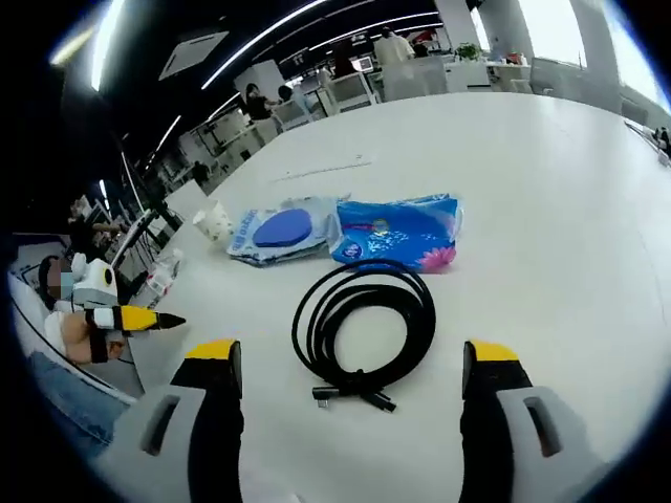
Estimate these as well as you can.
The range from the camera to the spot at column 213, row 118 is 415 centimetres.
In camera coordinates, the spot at column 276, row 296 has a depth of 25 centimetres.
Looking through the camera, the spot at column 267, row 152 is about 87 centimetres away.
Looking through the camera, the spot at column 420, row 122 is about 49 centimetres away.
